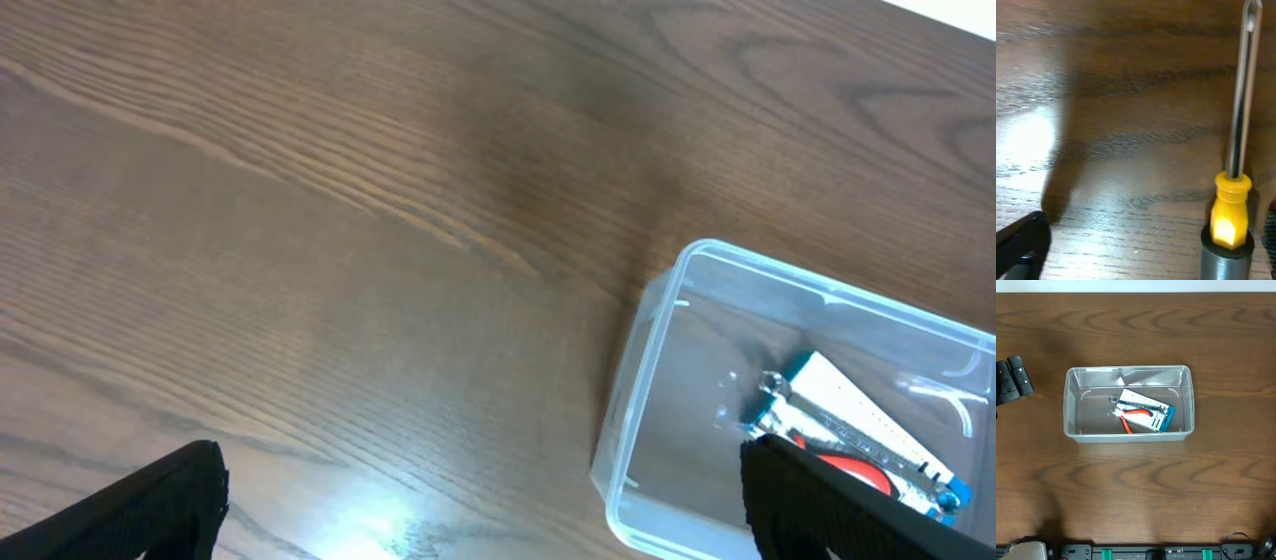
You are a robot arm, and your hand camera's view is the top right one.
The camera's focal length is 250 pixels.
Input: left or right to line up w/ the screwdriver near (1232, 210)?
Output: Right
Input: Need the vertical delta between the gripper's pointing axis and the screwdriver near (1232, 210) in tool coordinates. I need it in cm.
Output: Up 1.7 cm
